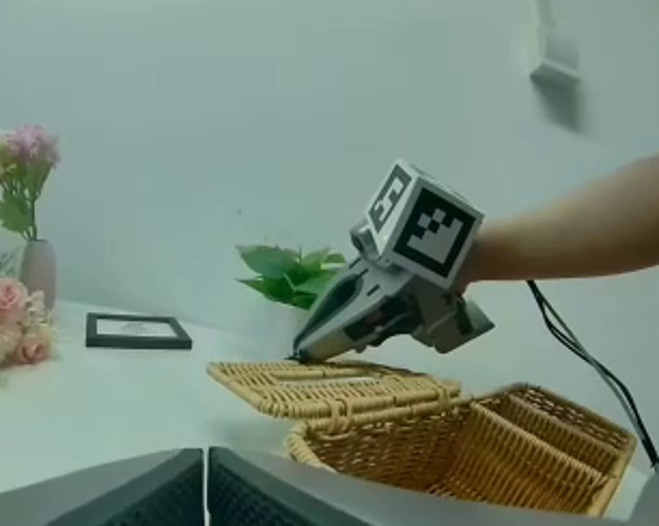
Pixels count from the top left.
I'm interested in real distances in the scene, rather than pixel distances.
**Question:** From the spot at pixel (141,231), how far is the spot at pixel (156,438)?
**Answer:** 442 mm

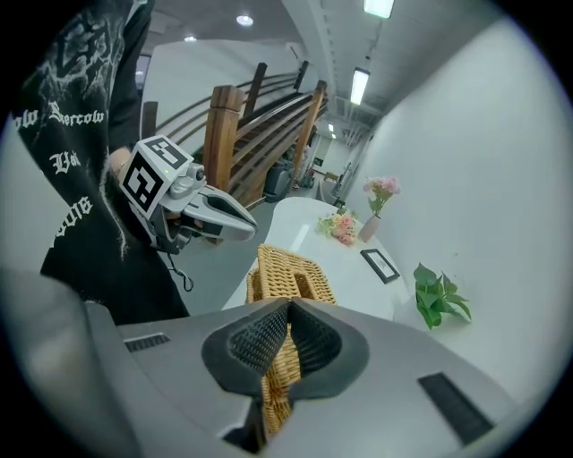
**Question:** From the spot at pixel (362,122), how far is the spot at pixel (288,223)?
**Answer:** 4365 mm

